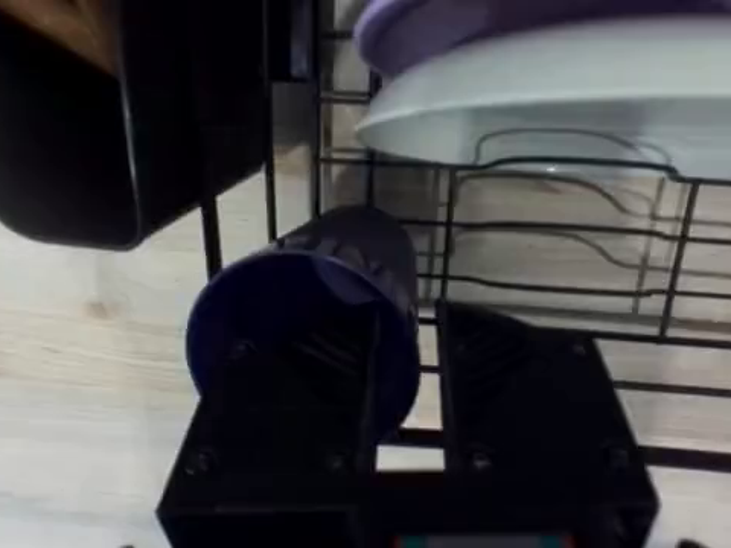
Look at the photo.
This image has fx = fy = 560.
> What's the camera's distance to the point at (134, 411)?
353 mm.
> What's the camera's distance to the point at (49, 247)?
320 mm.
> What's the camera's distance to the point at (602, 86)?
97 mm.
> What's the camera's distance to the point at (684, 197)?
259 mm.
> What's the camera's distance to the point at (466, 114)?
211 mm.
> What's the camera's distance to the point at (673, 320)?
283 mm.
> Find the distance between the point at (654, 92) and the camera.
93 mm.
